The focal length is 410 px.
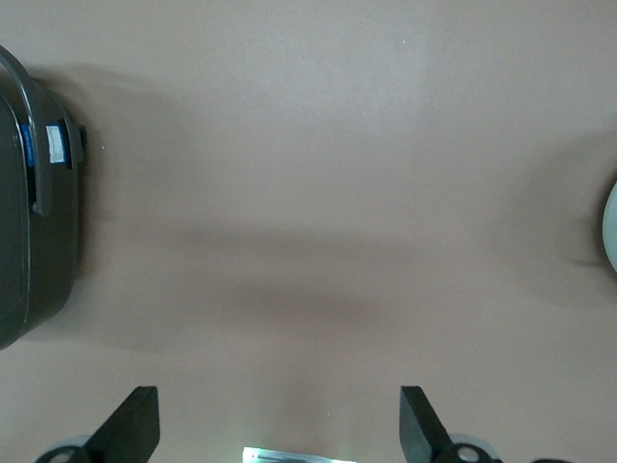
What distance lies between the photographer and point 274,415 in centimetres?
66.9

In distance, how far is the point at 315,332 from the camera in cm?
63.4

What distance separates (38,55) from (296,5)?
1.179 feet

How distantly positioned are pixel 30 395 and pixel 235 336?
37.4 cm

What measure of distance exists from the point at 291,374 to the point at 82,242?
383 millimetres

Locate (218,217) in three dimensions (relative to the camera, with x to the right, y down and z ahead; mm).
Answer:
(-132, -21, 600)

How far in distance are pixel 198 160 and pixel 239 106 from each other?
9.6 centimetres

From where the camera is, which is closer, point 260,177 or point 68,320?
point 260,177

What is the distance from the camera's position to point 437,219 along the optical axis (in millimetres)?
590

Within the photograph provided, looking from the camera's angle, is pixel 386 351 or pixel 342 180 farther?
pixel 386 351

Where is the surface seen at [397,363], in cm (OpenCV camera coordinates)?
(14.0, 20.7, 64.1)

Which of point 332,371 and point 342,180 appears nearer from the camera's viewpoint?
point 342,180

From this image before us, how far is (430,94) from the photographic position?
55.4cm

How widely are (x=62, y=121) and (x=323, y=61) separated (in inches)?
13.43

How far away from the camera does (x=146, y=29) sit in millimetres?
549

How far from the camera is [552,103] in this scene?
1.808 ft

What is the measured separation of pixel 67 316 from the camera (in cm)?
64.3

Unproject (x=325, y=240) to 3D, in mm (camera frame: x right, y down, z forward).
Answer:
(25, 13, 602)

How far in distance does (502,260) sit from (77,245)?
0.635 meters

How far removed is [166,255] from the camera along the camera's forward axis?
61.6cm

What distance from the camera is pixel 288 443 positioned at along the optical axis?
679mm
